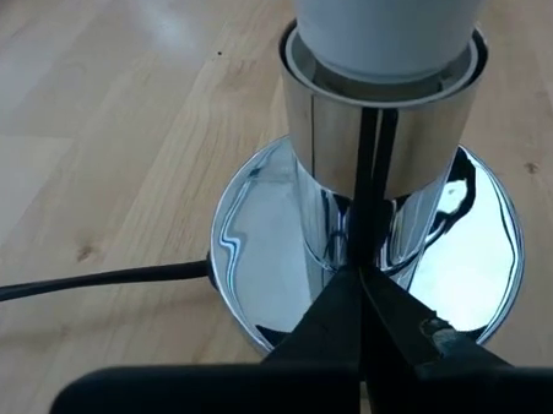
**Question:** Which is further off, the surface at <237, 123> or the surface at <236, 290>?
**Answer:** surface at <237, 123>

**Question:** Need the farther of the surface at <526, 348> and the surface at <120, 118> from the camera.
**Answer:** surface at <120, 118>

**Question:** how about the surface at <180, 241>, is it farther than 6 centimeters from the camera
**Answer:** yes

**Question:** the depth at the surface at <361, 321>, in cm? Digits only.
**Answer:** 7.2

